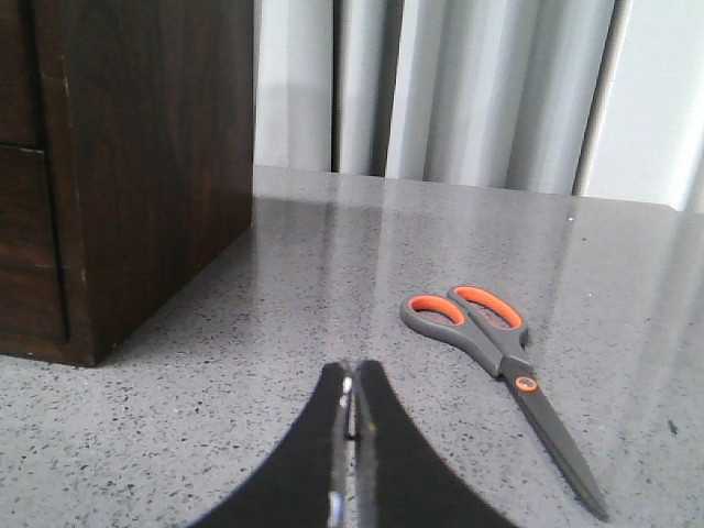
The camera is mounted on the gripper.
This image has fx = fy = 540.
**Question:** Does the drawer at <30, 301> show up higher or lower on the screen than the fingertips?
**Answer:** Higher.

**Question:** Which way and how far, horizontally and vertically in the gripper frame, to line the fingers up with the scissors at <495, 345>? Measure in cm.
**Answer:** Right by 8.4 cm; down by 9.3 cm.

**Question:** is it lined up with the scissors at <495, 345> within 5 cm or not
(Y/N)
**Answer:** N.

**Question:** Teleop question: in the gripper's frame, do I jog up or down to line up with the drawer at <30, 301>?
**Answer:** Down.

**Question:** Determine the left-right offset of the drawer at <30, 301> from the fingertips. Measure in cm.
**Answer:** Left by 15.9 cm.

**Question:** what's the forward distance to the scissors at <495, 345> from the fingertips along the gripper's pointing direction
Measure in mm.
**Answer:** 180 mm.

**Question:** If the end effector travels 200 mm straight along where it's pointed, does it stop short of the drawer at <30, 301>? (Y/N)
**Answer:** N.

